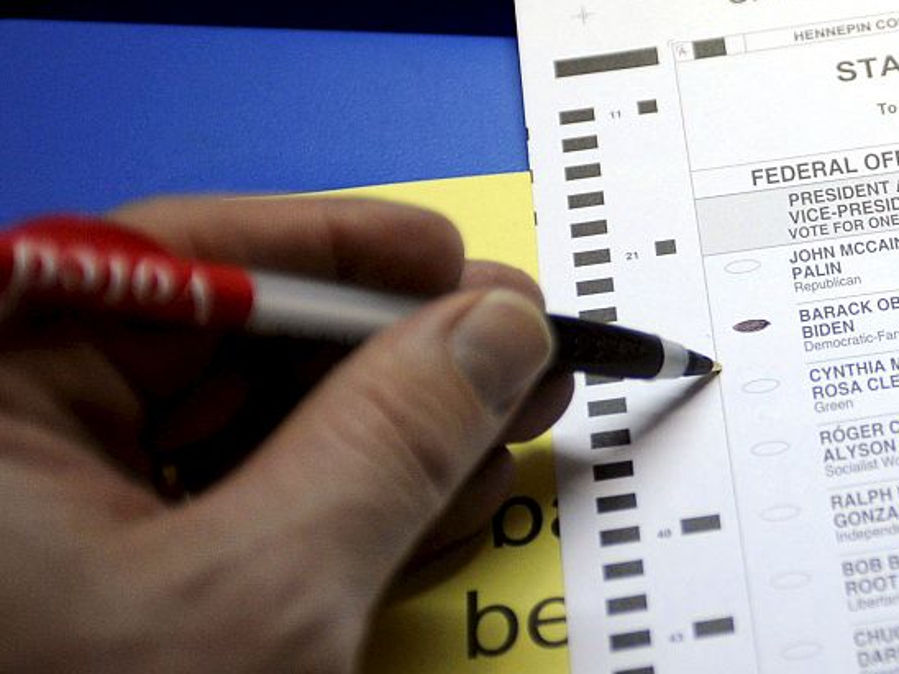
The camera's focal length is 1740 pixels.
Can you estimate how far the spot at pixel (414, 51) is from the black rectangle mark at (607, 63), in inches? Approximately 1.8 inches.
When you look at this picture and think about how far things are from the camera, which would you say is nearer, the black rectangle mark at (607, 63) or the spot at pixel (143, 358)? It's the spot at pixel (143, 358).
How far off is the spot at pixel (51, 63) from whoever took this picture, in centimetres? 37.4 centimetres, roughly.
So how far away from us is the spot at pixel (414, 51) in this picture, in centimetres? Estimated at 37.0 centimetres.
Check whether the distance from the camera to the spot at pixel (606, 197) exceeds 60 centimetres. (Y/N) N
